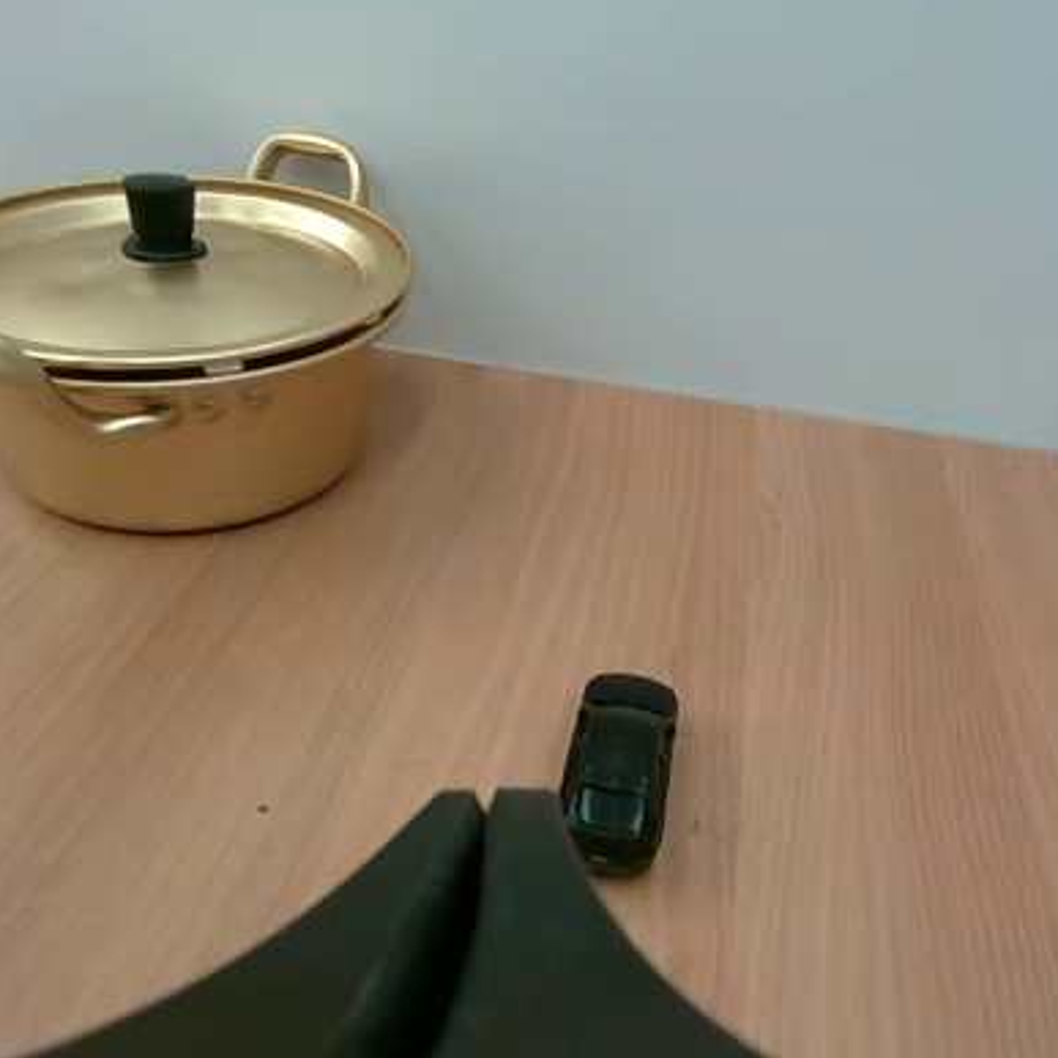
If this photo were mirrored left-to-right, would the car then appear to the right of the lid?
no
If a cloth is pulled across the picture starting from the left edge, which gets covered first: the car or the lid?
the lid
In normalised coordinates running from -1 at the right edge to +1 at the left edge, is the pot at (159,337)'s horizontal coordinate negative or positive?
positive
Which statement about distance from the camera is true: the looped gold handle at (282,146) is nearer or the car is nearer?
the car is nearer
